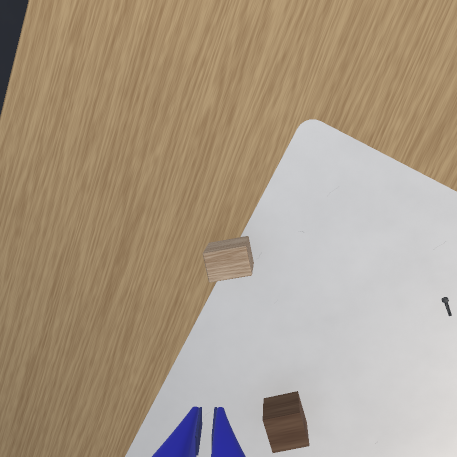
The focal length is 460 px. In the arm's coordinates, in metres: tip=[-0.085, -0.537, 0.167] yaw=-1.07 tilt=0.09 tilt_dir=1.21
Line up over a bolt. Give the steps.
Bolt: at (445, 302)
Spot straight below the gripper: (244, 255)
Offset right in the picture ≈ 0.175 m
Offset up in the picture ≈ -0.047 m
Picture right, in the arm's axes = (cos(yaw), sin(yaw)) = (cos(-1.07), sin(-1.07)) = (0.480, -0.877)
Picture up, in the arm's axes = (-sin(yaw), cos(yaw)) = (0.877, 0.480)
Move = offset right * picture right + offset up * picture up = 0.175 * (0.480, -0.877) + (-0.047) * (0.877, 0.480) = (0.043, -0.176) m
Goal = tip + move = (-0.085, -0.537) + (0.043, -0.176) = (-0.042, -0.713) m
Distance to move = sqrt(0.043^2 + (-0.176)^2) = 0.181 m
Lined up before moving (within 0.02 m)? 0.181 >= 0.02, so no
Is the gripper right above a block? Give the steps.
Block: at (228, 259)
Spot straight below the gripper: (244, 255)
Offset right in the picture ≈ -0.013 m
Offset up in the picture ≈ -0.003 m
Picture right, in the arm's axes = (cos(yaw), sin(yaw)) = (cos(-1.07), sin(-1.07)) = (0.480, -0.877)
Picture up, in the arm's axes = (-sin(yaw), cos(yaw)) = (0.877, 0.480)
Move = offset right * picture right + offset up * picture up = -0.013 * (0.480, -0.877) + (-0.003) * (0.877, 0.480) = (-0.009, 0.010) m
Goal = tip + move = (-0.085, -0.537) + (-0.009, 0.010) = (-0.094, -0.527) m
Distance to move = sqrt((-0.009)^2 + 0.010^2) = 0.013 m
Lined up (within 0.02 m)? 0.013 < 0.02, so yes
